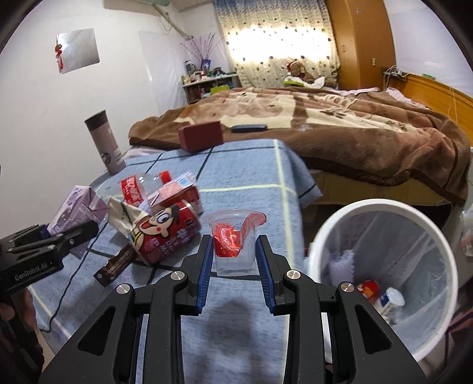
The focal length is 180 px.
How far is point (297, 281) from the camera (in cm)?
7.0
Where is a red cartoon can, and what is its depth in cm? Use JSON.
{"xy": [165, 233], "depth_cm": 19.3}
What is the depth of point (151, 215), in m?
0.23
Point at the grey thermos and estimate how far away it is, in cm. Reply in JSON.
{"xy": [105, 141], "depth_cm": 41.5}
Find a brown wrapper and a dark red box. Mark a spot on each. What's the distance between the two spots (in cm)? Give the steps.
Brown wrapper: pixel (117, 262), depth ~ 19.8 cm
Dark red box: pixel (201, 136), depth ~ 43.7 cm
Difference across the image ~ 25.2 cm
Depth difference = 43.7 - 19.8 = 23.9 cm
Total distance = sqrt(difference across the image**2 + depth difference**2) = sqrt(25.2**2 + 23.9**2) = 34.7 cm
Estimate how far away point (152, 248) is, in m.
0.18
